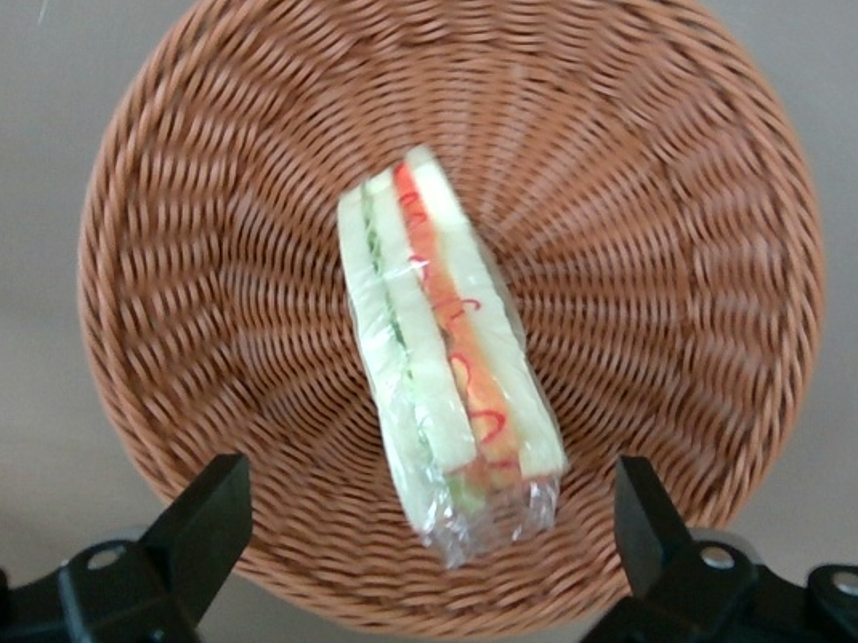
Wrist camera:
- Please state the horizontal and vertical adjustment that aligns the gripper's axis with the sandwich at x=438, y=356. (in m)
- left: 0.001m, up: 0.022m
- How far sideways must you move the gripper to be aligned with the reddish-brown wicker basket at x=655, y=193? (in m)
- right: 0.090m
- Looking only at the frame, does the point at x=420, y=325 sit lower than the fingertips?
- no
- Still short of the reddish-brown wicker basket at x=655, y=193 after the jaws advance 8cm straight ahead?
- yes
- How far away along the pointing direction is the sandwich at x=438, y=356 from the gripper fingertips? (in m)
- roughly 0.023m
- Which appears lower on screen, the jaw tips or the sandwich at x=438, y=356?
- the jaw tips
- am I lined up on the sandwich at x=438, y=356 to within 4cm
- yes
